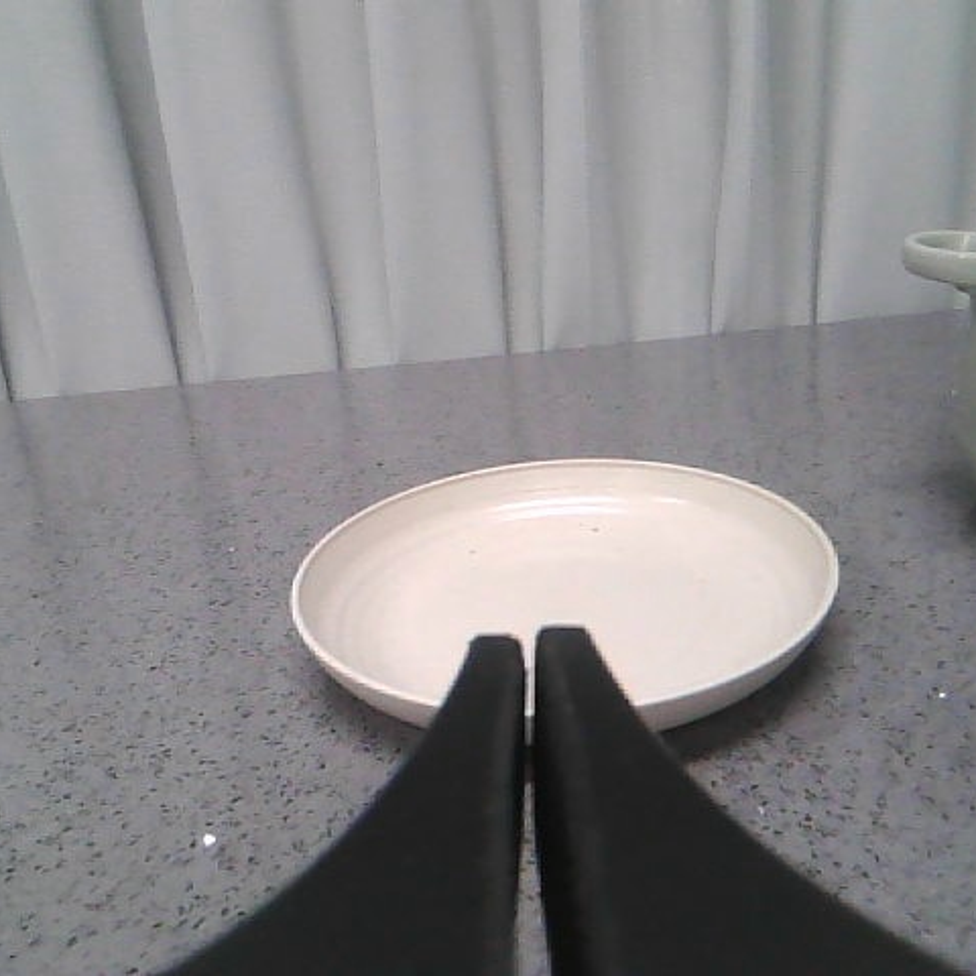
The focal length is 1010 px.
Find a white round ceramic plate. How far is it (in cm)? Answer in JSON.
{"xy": [698, 578], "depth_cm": 39.4}
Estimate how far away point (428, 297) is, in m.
0.760
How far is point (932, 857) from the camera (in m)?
0.260
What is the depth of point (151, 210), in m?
0.733
